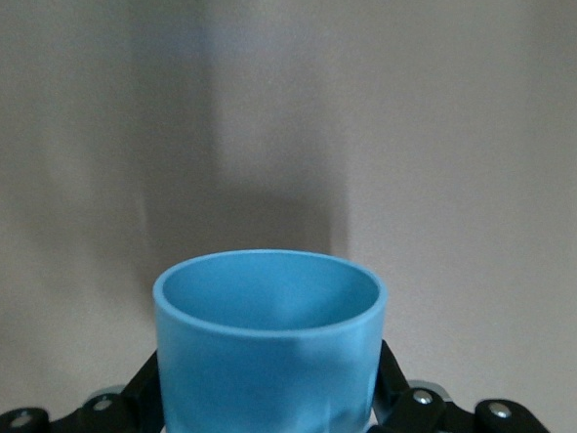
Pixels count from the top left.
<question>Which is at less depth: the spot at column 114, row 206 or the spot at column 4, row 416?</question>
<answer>Of the spot at column 114, row 206 and the spot at column 4, row 416, the one in front from the camera's view is the spot at column 4, row 416.</answer>
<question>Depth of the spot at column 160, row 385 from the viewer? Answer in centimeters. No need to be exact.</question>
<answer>From the lens, the spot at column 160, row 385 is about 13 centimeters away.</answer>
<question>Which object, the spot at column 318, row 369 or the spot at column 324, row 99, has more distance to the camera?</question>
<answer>Of the spot at column 318, row 369 and the spot at column 324, row 99, the one farther from the camera is the spot at column 324, row 99.</answer>
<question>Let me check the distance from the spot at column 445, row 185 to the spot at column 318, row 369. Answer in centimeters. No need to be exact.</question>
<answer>The direct distance between the spot at column 445, row 185 and the spot at column 318, row 369 works out to 13 centimeters.</answer>
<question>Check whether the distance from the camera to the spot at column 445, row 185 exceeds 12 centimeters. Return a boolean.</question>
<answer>True</answer>
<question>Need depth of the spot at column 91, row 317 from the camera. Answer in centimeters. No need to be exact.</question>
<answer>Relative to the camera, the spot at column 91, row 317 sits at a depth of 18 centimeters.</answer>
